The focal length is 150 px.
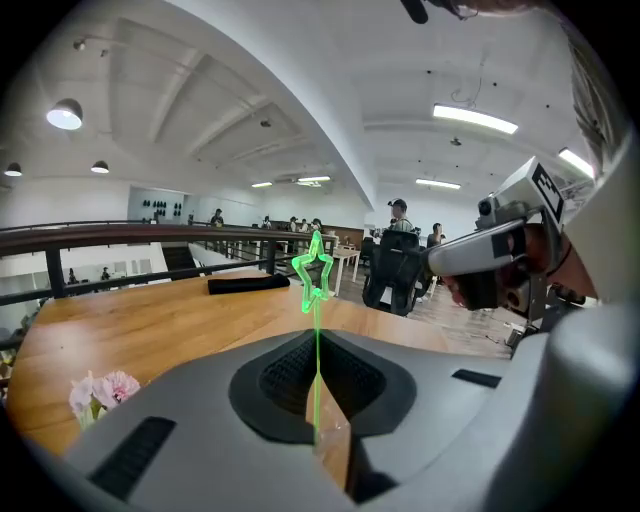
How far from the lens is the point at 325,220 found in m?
5.313

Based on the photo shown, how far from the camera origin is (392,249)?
3.864 ft

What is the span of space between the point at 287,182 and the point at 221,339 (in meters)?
5.698

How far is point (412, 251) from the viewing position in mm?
1103

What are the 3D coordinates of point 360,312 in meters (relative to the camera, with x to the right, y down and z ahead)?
(0.160, 0.221, 0.556)

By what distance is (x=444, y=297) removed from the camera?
295.6 centimetres

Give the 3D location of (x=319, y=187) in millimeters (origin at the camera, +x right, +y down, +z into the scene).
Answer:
(2, -2494, 5202)

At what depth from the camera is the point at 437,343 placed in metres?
0.376

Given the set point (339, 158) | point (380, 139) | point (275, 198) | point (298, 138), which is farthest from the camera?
point (275, 198)

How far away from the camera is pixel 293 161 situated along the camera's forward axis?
4.182m

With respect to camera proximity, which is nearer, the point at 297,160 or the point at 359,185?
the point at 359,185

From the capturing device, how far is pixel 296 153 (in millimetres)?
3714

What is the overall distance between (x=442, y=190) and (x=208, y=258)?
7.587 meters

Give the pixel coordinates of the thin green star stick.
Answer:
[318, 345]

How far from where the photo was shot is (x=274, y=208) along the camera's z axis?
5.278m

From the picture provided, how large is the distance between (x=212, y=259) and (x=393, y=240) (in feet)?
15.398

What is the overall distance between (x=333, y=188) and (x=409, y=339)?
17.866ft
